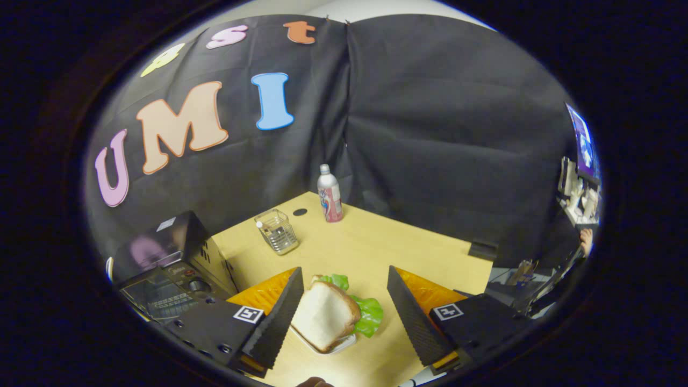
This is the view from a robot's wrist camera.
(1) how far is point x=452, y=188 from point x=350, y=131 in real life
Use a full sentence.
Solution: Measured point to point, point x=350, y=131 and point x=452, y=188 are 25.3 inches apart.
(2) how far is point x=249, y=131 from point x=304, y=167 in real life
Use a full sentence.
Solution: Measured point to point, point x=304, y=167 and point x=249, y=131 are 12.9 inches apart.
(3) how far is point x=205, y=226 from point x=392, y=173 in real life
Use a full sentence.
Solution: Measured point to point, point x=392, y=173 and point x=205, y=226 are 35.9 inches apart.
(4) Give me the depth of point x=392, y=173. Tell me briefly.
Solution: The scene depth at point x=392, y=173 is 34.5 inches.
(5) So how far away from us is point x=452, y=188 in this picture? Tell me briefly.
Solution: The scene depth at point x=452, y=188 is 27.0 inches.
(6) how far away is point x=350, y=131 from the camera in this shot
Use a full sentence.
Solution: The distance from the camera to point x=350, y=131 comes out to 36.6 inches.
(7) is point x=442, y=265 behind point x=205, y=226 depth-wise
Solution: no
(8) For this image, determine the depth of point x=304, y=167. Tell me briefly.
Solution: The distance between the lens and point x=304, y=167 is 31.5 inches.
